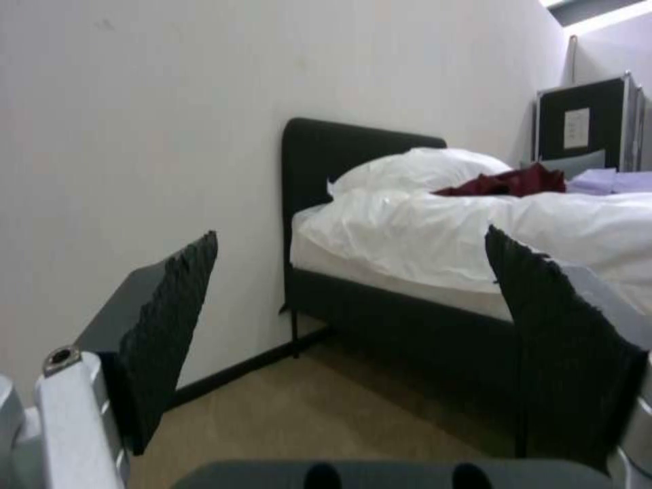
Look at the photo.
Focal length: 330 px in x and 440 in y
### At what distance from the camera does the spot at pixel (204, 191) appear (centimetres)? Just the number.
123.1

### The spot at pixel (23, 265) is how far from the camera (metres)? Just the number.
0.907

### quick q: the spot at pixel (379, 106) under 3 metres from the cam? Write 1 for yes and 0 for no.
1

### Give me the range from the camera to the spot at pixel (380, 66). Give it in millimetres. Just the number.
1834

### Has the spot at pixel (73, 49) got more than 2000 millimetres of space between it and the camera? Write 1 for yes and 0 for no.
0

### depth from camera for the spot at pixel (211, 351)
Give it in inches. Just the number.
50.3

